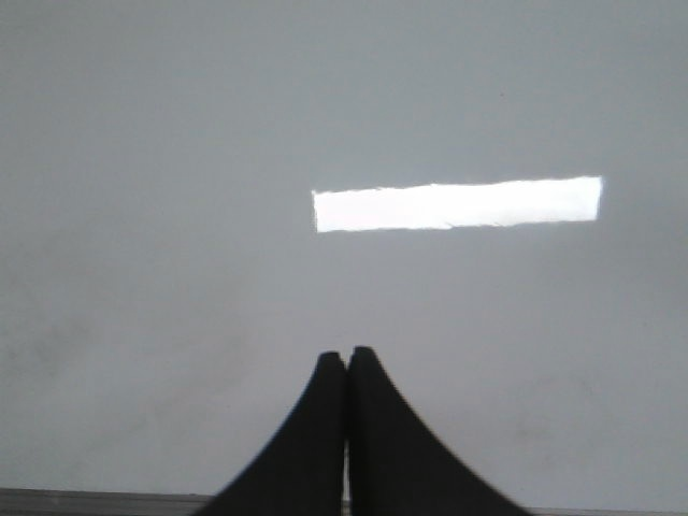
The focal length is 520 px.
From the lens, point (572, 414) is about 25.1 cm away.
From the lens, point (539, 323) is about 26.9 cm away.
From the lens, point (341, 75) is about 33.8 cm away.
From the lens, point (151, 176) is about 32.7 cm away.
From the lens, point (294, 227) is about 30.4 cm away.
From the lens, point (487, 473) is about 24.6 cm away.
